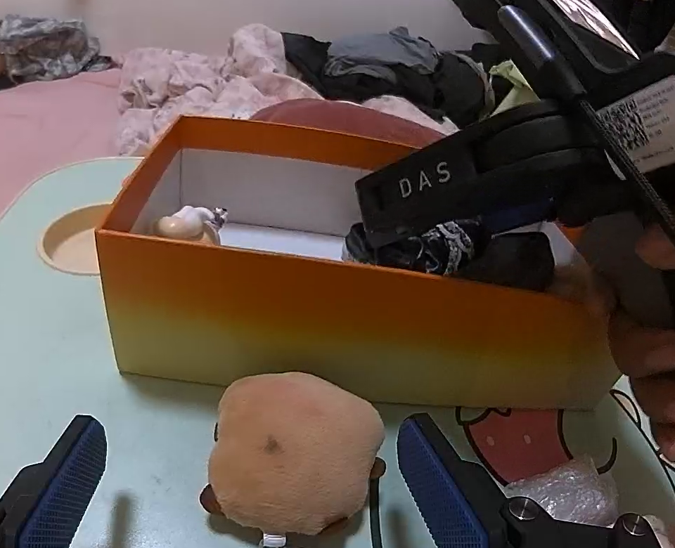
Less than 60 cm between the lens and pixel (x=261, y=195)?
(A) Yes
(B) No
(A)
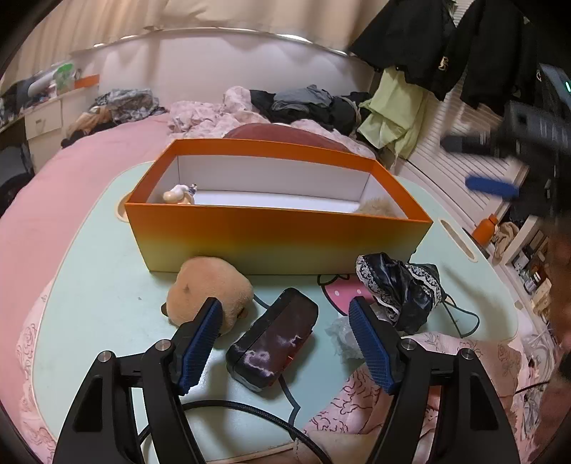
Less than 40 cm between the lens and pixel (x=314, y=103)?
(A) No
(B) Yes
(A)
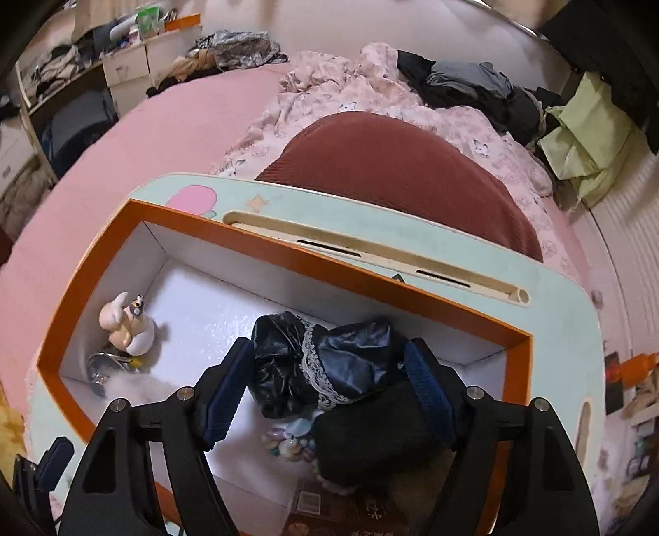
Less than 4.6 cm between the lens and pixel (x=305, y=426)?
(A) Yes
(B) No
(B)
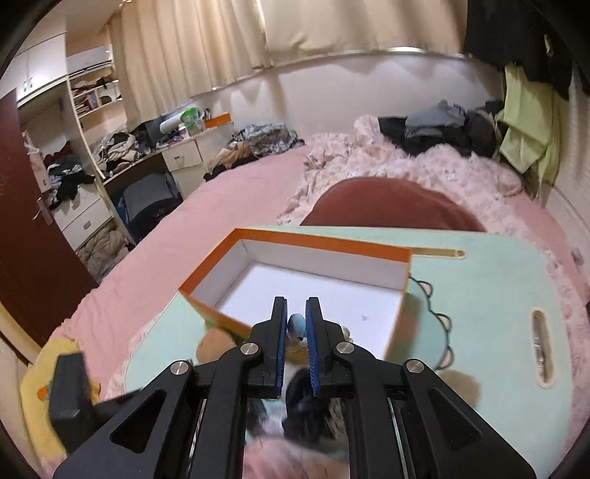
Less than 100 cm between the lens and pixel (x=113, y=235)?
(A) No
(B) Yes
(A)
